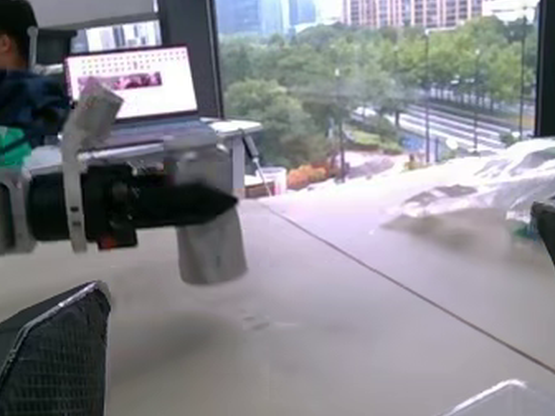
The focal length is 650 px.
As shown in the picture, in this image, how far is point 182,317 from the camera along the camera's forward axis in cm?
45.9

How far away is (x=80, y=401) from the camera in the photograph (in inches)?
3.26

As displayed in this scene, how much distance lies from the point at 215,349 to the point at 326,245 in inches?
8.22

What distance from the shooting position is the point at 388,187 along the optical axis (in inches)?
30.61

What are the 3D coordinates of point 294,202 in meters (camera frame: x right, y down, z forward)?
(0.019, -0.006, 0.727)

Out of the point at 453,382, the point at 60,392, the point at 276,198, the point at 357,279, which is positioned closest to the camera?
the point at 60,392

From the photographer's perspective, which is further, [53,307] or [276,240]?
[276,240]

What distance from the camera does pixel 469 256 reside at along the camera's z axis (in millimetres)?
549

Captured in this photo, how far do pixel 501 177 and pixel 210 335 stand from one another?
329 millimetres

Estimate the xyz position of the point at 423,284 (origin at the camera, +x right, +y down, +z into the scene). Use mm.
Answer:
(111, 59, 498)

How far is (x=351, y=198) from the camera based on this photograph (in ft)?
2.401

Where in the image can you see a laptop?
(139,85)

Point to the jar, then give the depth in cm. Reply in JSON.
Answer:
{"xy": [212, 238], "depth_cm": 44.8}

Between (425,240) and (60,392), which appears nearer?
(60,392)

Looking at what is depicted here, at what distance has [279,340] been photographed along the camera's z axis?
0.424m

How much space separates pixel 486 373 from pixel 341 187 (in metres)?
0.438

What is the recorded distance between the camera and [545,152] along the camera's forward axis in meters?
0.602

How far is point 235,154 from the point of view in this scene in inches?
17.61

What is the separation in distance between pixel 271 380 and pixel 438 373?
3.80 inches
